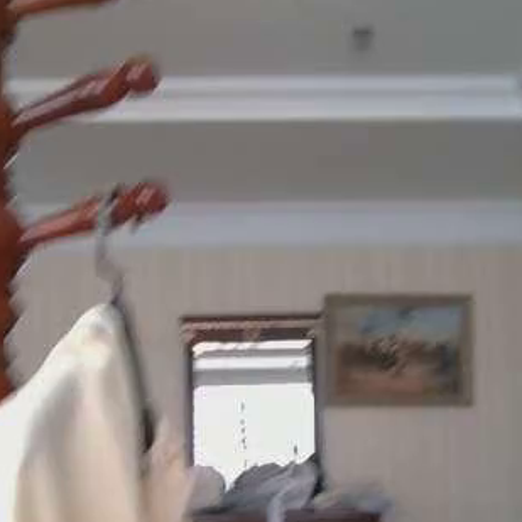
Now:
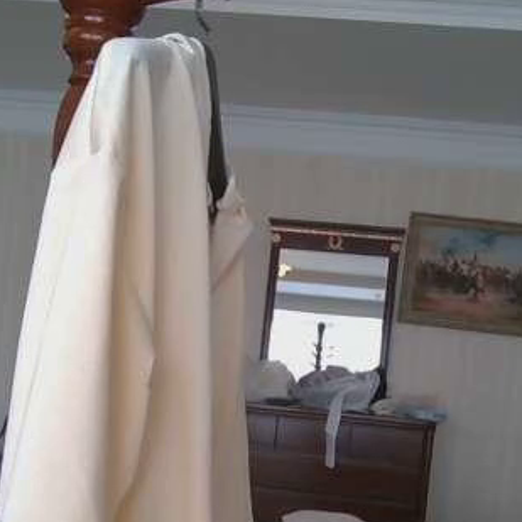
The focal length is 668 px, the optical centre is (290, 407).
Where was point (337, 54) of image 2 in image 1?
[232, 152]
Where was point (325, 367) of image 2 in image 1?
[257, 465]
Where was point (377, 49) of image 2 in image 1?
[273, 144]
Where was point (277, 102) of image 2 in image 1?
[175, 198]
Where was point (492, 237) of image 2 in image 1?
[407, 311]
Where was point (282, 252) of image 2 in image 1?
[197, 347]
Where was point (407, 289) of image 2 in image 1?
[331, 373]
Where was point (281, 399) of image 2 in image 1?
[216, 507]
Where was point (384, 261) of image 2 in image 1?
[303, 343]
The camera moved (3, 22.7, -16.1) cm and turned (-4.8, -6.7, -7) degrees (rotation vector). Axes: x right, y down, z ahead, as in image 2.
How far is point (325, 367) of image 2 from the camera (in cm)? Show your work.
Match in image 1: (257, 465)
Lens distortion: small
Corrected for the turn = (257, 465) rotated by (4.8, 6.7, 7) degrees = (332, 409)
Disparity in y = 409 - 367 = 42 px
Pixels from centre = 409 - 407 = 2 px
Depth = (focal length * move down - pixels from centre * move ahead) / disparity = (668 * 22.7 - 2 * (-16.1)) / 42 = (15163.6 - (-32.2)) / 42 = 15195.8 / 42 = 361.8 cm
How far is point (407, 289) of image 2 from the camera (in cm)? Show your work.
Match in image 1: (331, 373)
Lens distortion: small
Corrected for the turn = (331, 373) rotated by (4.8, 6.7, 7) degrees = (418, 326)
Disparity in y = 326 - 289 = 37 px
Pixels from centre = 326 - 407 = -81 px
Depth = (focal length * move down - pixels from centre * move ahead) / disparity = (668 * 22.7 - (-81) * (-16.1)) / 37 = (15163.6 - 1304.1) / 37 = 13859.5 / 37 = 374.6 cm
